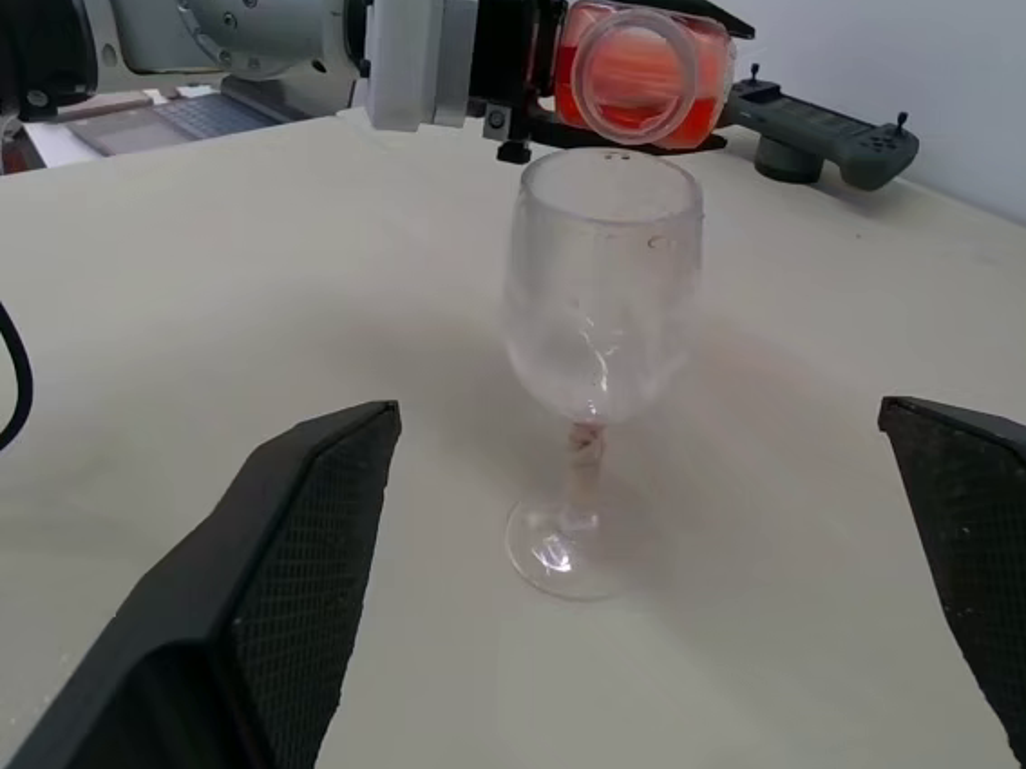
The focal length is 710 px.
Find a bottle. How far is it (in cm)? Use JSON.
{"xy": [641, 71], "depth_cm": 23.6}
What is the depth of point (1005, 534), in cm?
7.5
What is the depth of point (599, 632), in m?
0.283
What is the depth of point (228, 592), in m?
0.059
